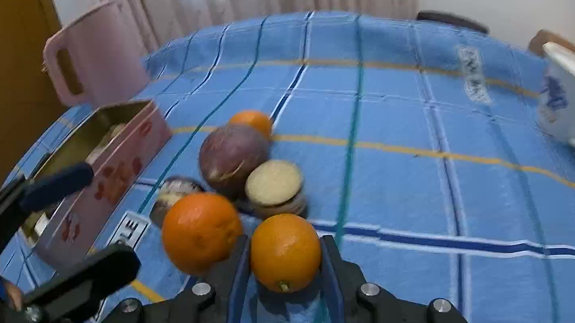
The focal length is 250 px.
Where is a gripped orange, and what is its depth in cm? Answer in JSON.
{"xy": [285, 252], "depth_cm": 10.3}
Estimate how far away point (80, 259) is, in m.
0.153
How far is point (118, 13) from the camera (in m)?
0.318
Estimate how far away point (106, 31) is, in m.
0.304
